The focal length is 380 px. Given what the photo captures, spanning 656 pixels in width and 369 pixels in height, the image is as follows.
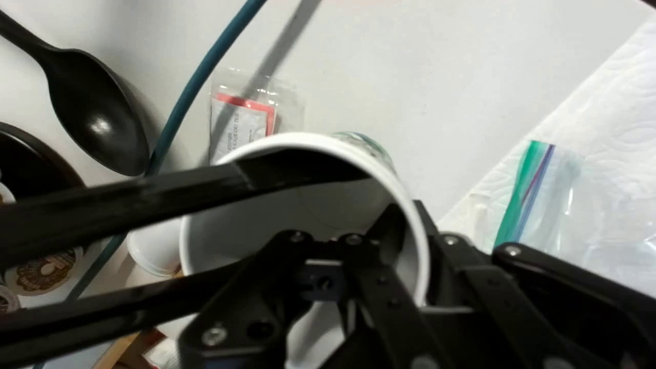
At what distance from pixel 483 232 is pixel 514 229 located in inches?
0.98

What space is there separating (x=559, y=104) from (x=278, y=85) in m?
0.188

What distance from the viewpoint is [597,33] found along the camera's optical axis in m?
0.228

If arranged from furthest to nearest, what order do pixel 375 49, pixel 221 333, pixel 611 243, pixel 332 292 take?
pixel 611 243 > pixel 375 49 > pixel 332 292 > pixel 221 333

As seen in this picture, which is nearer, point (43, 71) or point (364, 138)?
point (364, 138)

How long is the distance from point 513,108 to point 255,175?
20.1 centimetres

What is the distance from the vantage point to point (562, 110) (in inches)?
9.68

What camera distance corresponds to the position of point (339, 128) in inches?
10.72

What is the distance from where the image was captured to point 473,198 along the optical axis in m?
0.276

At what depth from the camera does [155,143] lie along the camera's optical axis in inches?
11.60

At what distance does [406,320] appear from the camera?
0.082 meters

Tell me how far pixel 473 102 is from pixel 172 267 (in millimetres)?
254

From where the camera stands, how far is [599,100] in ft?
0.787

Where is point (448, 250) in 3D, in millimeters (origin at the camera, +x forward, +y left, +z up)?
(121, -38, -21)

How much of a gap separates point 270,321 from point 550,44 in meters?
0.241

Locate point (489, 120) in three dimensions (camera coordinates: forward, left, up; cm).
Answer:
(25.6, -10.8, 4.4)

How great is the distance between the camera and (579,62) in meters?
0.235

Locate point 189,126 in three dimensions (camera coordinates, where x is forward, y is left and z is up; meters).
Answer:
(0.287, 0.107, 0.045)

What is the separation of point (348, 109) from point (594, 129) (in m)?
0.162

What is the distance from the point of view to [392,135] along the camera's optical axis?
0.881 ft

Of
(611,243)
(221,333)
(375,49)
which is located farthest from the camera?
(611,243)

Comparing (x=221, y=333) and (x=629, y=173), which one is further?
(x=629, y=173)
